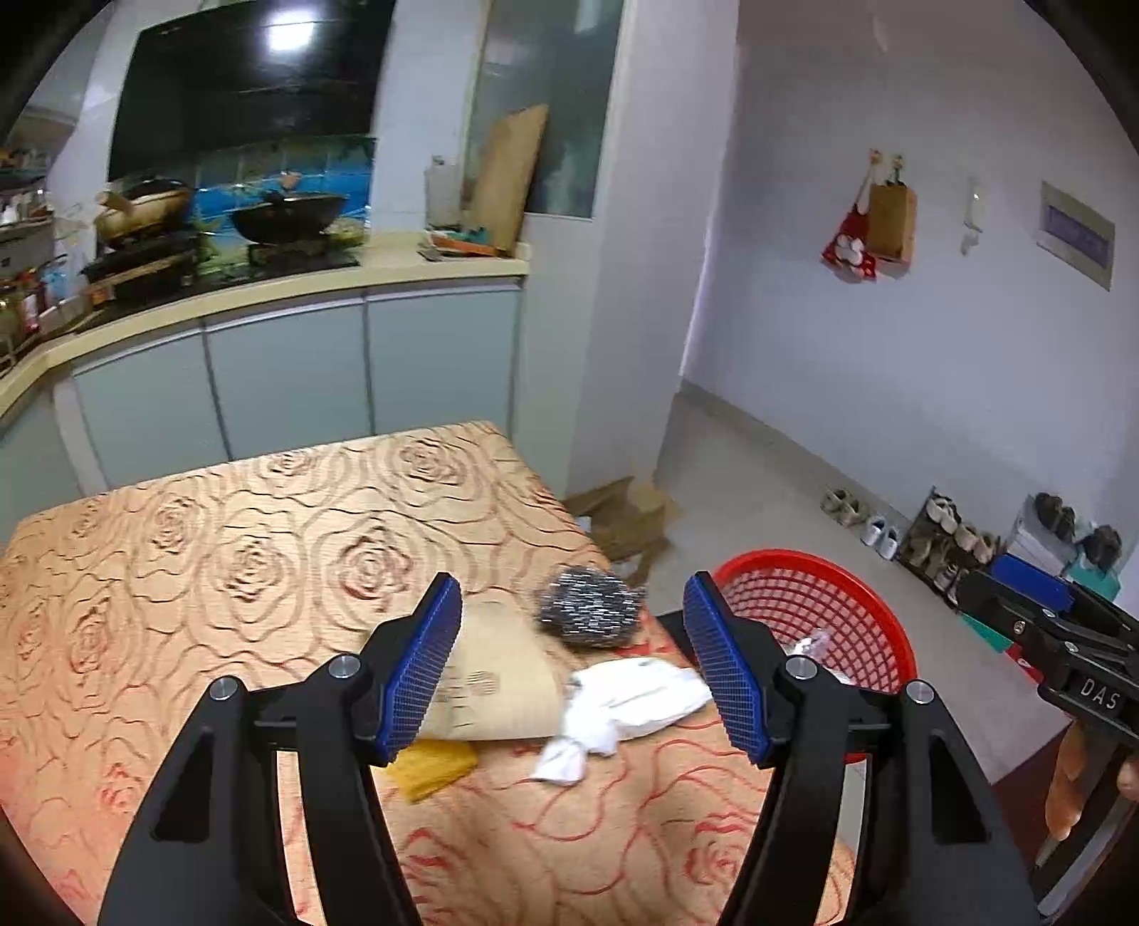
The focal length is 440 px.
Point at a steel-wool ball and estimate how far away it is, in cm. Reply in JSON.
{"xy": [589, 617], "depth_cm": 23.7}
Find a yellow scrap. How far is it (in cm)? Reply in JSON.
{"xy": [431, 766], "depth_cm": 16.7}
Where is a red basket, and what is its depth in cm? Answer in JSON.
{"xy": [840, 606], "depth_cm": 34.6}
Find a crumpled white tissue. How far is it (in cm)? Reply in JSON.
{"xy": [626, 702], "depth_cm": 20.2}
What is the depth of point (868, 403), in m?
1.584
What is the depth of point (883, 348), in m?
1.459
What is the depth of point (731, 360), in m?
2.164
